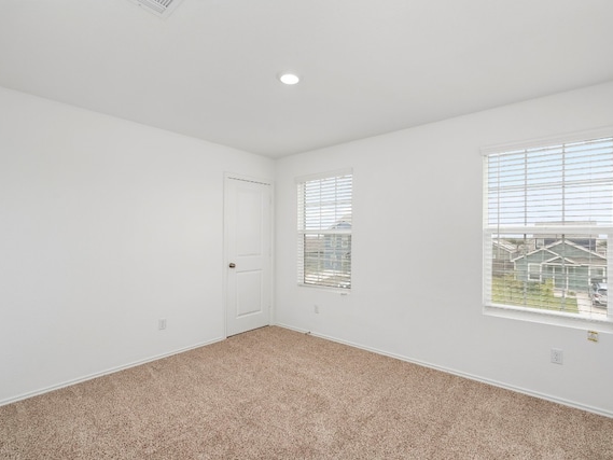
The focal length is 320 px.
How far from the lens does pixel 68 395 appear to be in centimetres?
272

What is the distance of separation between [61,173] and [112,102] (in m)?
0.77

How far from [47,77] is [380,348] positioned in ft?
12.8

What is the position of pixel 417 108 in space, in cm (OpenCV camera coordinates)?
(102, -111, 291)

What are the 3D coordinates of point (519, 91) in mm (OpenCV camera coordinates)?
(1710, -1112, 2527)

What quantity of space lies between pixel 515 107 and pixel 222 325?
3.96 m

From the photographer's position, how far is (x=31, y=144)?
2.74 meters

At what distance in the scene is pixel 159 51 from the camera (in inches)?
81.9

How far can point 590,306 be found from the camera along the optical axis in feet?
8.06

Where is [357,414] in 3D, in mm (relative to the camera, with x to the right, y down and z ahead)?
(383, 1382, 2404)

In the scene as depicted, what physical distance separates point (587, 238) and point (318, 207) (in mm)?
2853

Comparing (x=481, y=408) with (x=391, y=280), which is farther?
(x=391, y=280)

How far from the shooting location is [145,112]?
10.1 ft

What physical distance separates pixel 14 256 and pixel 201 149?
2.08m

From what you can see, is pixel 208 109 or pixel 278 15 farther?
pixel 208 109

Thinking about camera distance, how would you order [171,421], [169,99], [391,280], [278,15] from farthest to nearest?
[391,280], [169,99], [171,421], [278,15]

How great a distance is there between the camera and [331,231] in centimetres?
425

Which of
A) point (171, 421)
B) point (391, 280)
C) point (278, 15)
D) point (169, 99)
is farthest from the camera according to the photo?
point (391, 280)

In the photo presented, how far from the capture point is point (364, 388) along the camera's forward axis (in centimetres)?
281

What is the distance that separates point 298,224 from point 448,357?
2.50 m

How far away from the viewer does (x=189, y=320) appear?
12.6 feet

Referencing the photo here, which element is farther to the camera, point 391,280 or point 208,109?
point 391,280

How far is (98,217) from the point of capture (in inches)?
123
